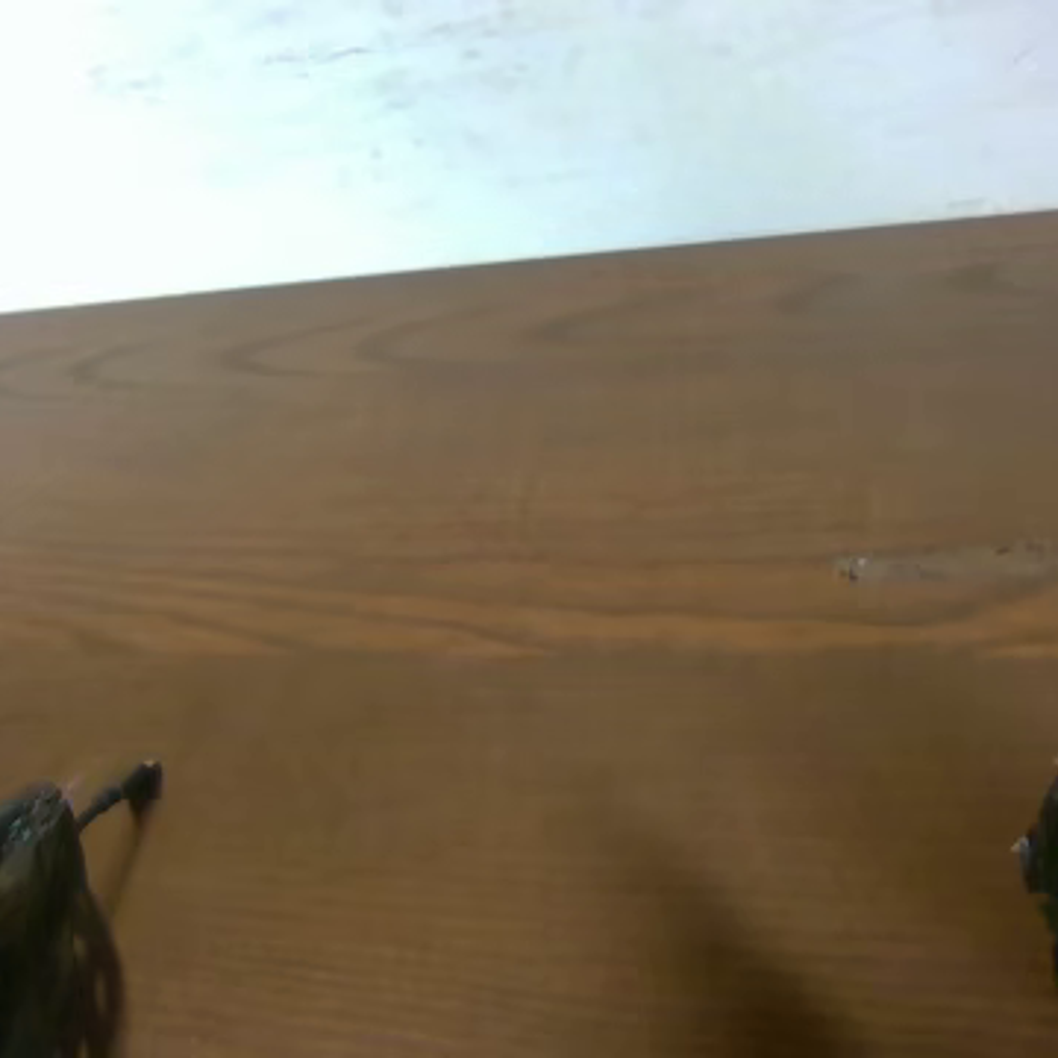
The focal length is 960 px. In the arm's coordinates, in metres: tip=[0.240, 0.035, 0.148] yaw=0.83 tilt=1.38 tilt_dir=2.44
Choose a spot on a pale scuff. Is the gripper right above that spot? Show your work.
Pale scuff: at (962, 562)
Where the gripper would land: below the image
Offset right in the image ≈ 0.121 m
Offset up in the image ≈ 0.207 m
Image right, in the arm's axes = (cos(yaw), sin(yaw)) = (cos(0.83), sin(0.83)) = (0.675, 0.738)
Image up, in the arm's axes = (-sin(yaw), cos(yaw)) = (-0.738, 0.675)
Move = offset right × image right + offset up × image up = 0.121 × (0.675, 0.738) + 0.207 × (-0.738, 0.675) = (-0.071, 0.229) m
Goal = tip + move = (0.240, 0.035) + (-0.071, 0.229) = (0.169, 0.264) m
Distance to move = √((-0.071)² + 0.229²) = 0.240 m
Lined up (within 0.02 m)? 0.240 ≥ 0.02, so no
